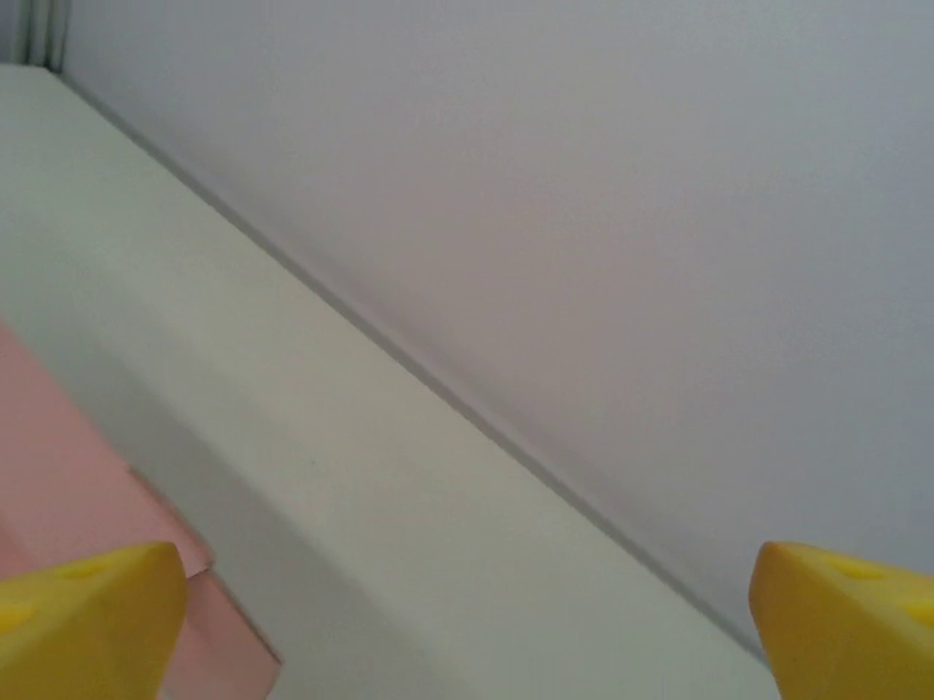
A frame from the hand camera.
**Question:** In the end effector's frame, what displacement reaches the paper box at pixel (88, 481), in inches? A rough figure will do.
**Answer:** Left 5 inches, down 2 inches and forward 3 inches

